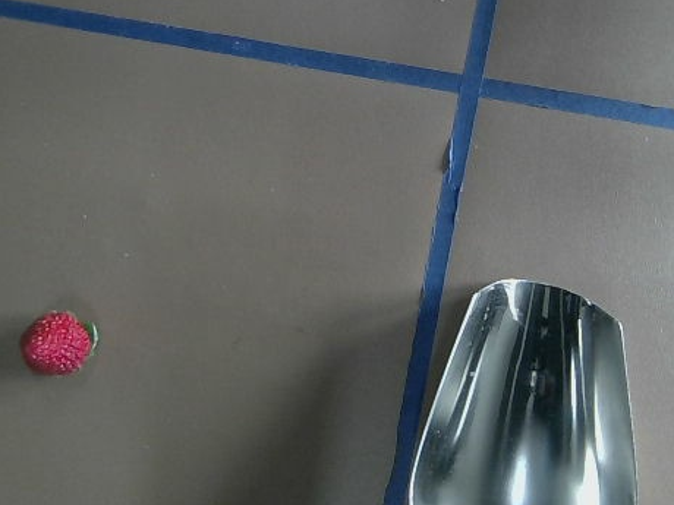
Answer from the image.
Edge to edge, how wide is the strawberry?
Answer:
4 centimeters
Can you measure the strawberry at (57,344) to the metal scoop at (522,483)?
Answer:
23 centimeters
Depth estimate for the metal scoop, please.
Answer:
31 centimeters
